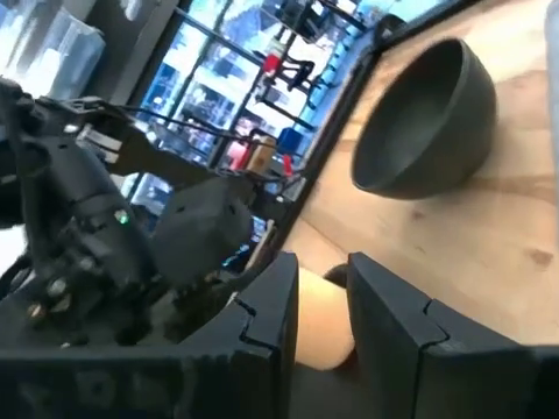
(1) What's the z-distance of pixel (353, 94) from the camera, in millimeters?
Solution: Pixel (353, 94) has a depth from the camera of 715 millimeters.
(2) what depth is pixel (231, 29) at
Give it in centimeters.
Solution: The z-distance from the camera to pixel (231, 29) is 412.2 centimeters.
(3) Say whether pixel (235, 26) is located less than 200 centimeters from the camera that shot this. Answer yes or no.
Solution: no
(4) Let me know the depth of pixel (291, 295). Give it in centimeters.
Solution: From the lens, pixel (291, 295) is about 8.0 centimeters away.
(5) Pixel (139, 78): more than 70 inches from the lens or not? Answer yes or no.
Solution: yes
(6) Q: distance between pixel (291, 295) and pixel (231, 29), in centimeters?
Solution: Between pixel (291, 295) and pixel (231, 29), the distance is 452.8 centimeters.
